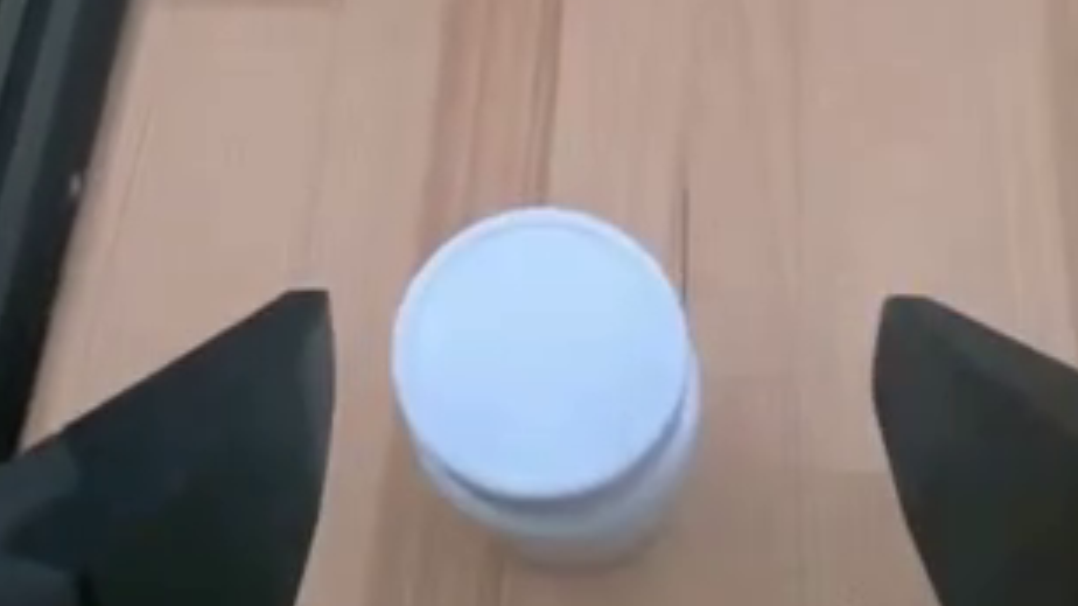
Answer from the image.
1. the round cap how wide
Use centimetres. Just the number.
3.5
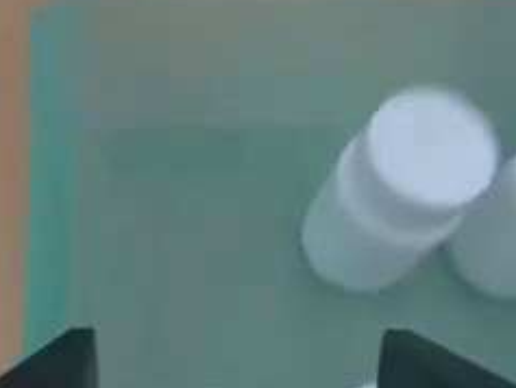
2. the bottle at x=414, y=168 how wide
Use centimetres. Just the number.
3.7
